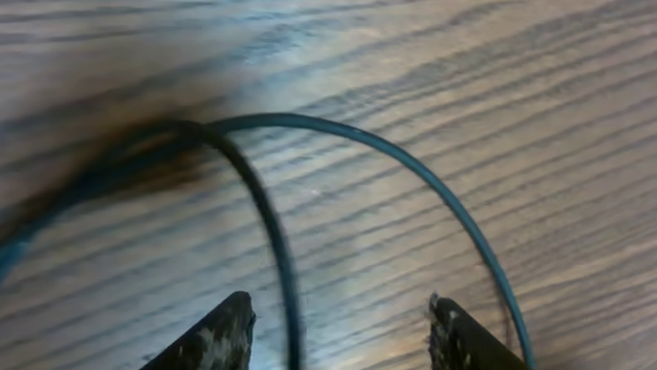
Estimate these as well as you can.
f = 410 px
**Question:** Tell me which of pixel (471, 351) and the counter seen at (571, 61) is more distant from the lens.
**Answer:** counter seen at (571, 61)

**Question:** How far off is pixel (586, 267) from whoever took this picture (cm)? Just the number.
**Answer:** 18.6

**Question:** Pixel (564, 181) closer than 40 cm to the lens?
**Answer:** Yes.

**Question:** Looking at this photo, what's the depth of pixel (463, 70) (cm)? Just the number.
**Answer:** 14.6

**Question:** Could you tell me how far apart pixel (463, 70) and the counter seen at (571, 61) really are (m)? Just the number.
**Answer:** 0.053

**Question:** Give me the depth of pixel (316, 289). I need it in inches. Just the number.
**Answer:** 5.8

